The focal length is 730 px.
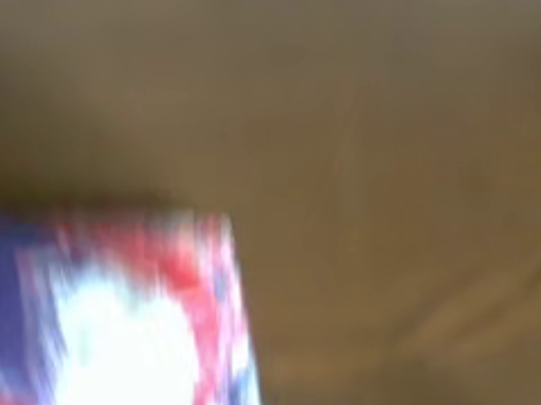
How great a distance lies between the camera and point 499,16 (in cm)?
61.1

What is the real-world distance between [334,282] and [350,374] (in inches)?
2.02

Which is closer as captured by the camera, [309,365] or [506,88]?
[309,365]

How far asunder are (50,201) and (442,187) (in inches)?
10.23

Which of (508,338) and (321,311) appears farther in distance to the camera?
(508,338)

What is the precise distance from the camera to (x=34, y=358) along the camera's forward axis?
0.857 feet

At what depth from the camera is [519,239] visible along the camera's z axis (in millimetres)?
510

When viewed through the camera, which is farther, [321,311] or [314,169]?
[314,169]

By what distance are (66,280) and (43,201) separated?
0.087m

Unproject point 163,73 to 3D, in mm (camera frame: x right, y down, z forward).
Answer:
(-64, -76, 425)

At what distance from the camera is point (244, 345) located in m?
0.309

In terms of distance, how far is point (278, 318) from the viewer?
393 mm

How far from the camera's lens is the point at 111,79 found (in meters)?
0.405

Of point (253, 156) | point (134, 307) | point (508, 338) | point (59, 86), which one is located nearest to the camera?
point (134, 307)

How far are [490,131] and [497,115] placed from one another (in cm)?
1.9

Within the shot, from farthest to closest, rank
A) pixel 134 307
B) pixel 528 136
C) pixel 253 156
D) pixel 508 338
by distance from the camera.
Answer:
pixel 528 136 > pixel 508 338 > pixel 253 156 > pixel 134 307

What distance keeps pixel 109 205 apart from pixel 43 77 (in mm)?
81

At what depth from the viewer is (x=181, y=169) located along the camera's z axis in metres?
0.403

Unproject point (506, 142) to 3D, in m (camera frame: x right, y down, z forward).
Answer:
(0.162, -0.042, 0.548)

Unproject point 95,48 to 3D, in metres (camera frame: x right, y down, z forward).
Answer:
(-0.100, -0.089, 0.409)

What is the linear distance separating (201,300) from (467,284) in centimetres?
22.1

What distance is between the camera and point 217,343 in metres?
0.302

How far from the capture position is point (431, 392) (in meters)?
0.422
